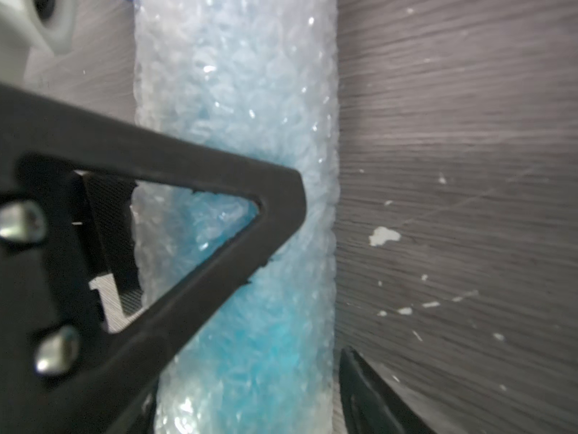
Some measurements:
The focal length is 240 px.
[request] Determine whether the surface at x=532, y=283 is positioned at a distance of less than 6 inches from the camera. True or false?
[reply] True
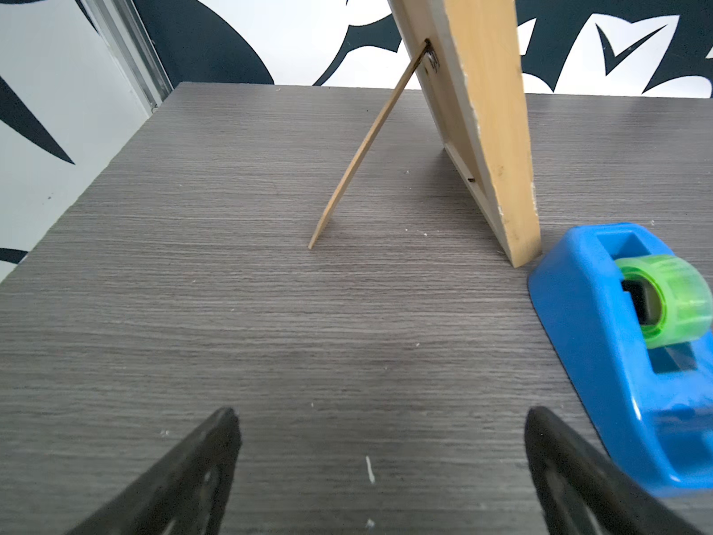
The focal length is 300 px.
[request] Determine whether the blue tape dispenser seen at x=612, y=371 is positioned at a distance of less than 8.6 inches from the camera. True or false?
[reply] True
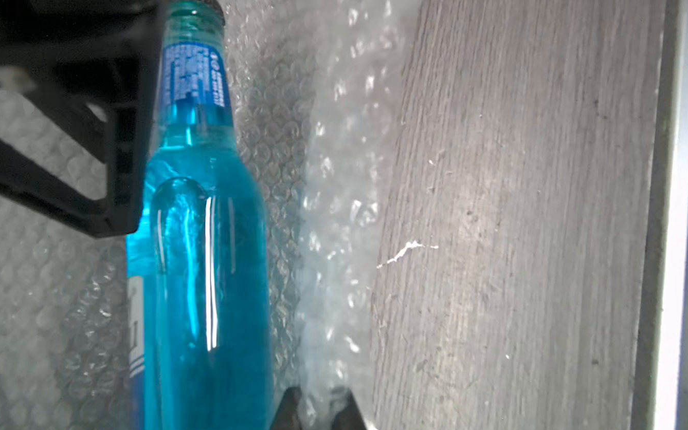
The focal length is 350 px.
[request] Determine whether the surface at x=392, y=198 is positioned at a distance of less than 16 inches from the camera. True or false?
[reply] True
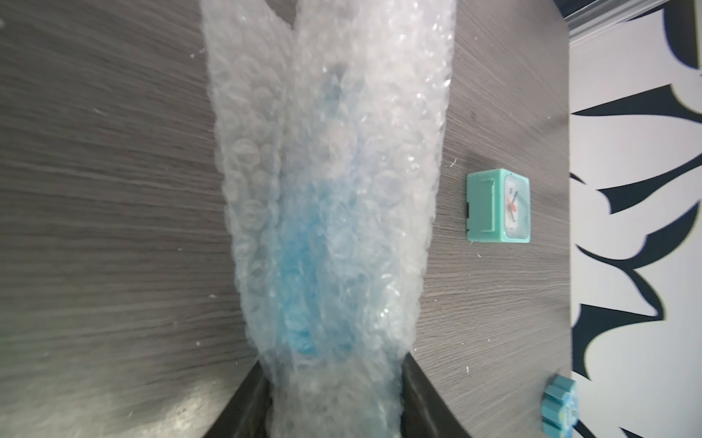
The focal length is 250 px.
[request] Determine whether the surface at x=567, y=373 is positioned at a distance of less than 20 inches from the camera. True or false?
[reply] True
